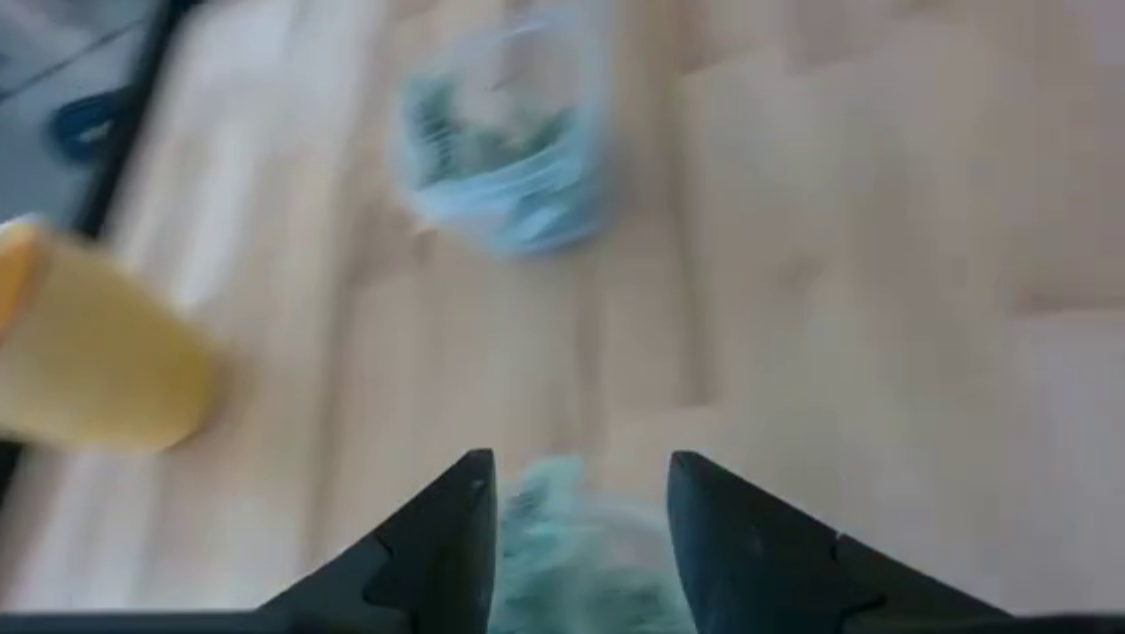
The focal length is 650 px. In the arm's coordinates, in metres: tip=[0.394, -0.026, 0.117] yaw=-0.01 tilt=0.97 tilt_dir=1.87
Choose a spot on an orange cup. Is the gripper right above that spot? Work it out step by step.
Orange cup: pixel (46, 357)
Where the gripper would land: (708, 603)
Error right in the image ~ -0.225 m
Error up in the image ~ 0.093 m
Image right, in the arm's axes = (cos(yaw), sin(yaw)) = (cos(-0.01), sin(-0.01)) = (1.000, -0.010)
Image up, in the arm's axes = (-sin(yaw), cos(yaw)) = (0.010, 1.000)
Move = error right * image right + error up * image up = -0.225 * (1.000, -0.010) + 0.093 * (0.010, 1.000) = (-0.224, 0.095) m
New position = tip + move = (0.394, -0.026) + (-0.224, 0.095) = (0.170, 0.069) m
Distance to move = sqrt((-0.224)**2 + 0.095**2) = 0.243 m
Lined up (within 0.02 m)? 0.243 >= 0.02, so no
